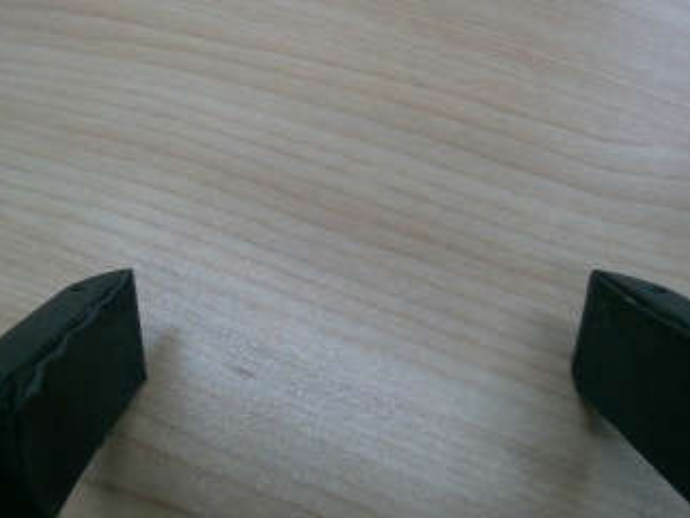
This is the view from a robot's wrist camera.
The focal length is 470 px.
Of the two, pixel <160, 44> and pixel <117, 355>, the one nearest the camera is pixel <117, 355>.
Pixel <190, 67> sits 0.136m from the camera.
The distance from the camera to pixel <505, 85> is 0.138m.
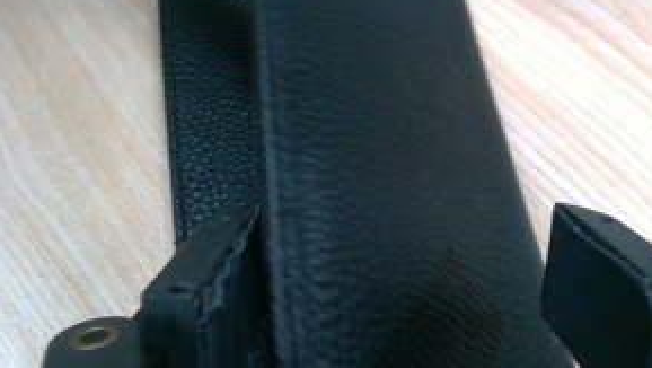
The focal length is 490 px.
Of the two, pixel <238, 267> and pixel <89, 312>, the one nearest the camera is pixel <238, 267>.
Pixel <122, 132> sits 0.151m from the camera.
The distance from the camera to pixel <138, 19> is 0.166m.
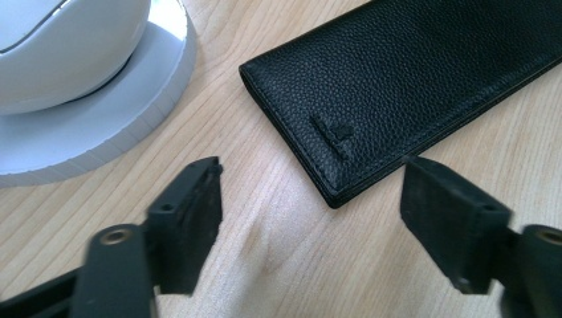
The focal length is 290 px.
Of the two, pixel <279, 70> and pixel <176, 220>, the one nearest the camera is pixel <176, 220>.
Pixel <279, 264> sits 0.131m from the camera.
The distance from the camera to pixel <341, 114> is 0.144m.
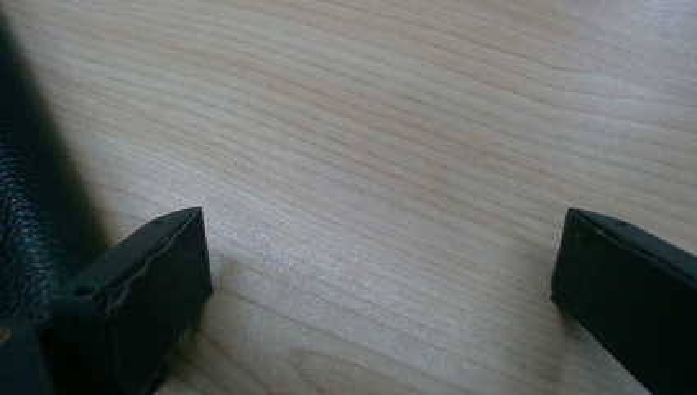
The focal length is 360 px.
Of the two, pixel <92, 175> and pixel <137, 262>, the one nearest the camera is pixel <137, 262>.
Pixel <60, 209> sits 0.088m from the camera.
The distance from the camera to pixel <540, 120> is 0.121m.
